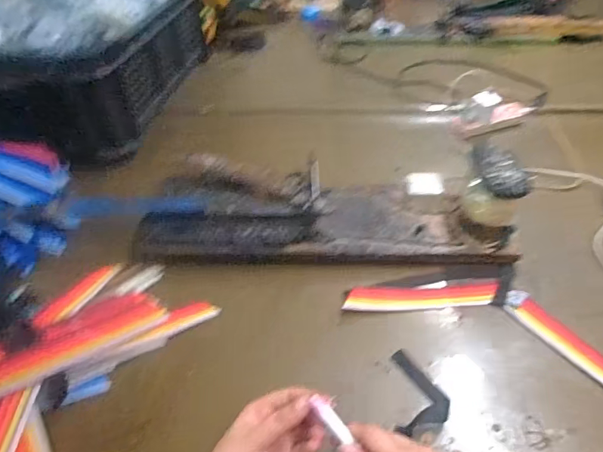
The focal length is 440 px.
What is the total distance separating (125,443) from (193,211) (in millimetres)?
298

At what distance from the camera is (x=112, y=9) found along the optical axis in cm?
76.6

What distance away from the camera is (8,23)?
2.375 feet

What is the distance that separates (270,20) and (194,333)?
1.154 m

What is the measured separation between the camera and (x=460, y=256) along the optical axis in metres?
0.583

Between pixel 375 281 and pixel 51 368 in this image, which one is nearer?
pixel 51 368

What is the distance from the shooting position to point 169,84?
3.202 ft

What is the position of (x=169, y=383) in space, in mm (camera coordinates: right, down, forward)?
(-148, 177, 503)

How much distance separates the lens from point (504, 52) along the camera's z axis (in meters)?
1.099

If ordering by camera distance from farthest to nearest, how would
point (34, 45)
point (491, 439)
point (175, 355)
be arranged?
point (34, 45), point (175, 355), point (491, 439)

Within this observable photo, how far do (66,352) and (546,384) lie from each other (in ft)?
1.687

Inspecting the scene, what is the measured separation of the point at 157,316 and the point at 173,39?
68.0 centimetres

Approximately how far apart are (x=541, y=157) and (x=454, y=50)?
0.482 metres

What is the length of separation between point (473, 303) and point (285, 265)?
0.802 feet

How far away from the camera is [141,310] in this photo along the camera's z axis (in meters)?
0.553

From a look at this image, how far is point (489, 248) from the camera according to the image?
578mm

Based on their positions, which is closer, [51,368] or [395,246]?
[51,368]

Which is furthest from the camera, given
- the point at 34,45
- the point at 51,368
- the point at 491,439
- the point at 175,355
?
the point at 34,45

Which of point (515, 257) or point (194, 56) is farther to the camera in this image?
point (194, 56)

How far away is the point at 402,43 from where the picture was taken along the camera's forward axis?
1.183 metres

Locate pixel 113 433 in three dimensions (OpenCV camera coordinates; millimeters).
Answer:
(-191, 211, 457)

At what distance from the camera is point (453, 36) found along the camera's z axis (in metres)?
1.141

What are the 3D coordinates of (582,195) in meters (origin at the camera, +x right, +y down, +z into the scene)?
(0.427, -0.046, 0.657)
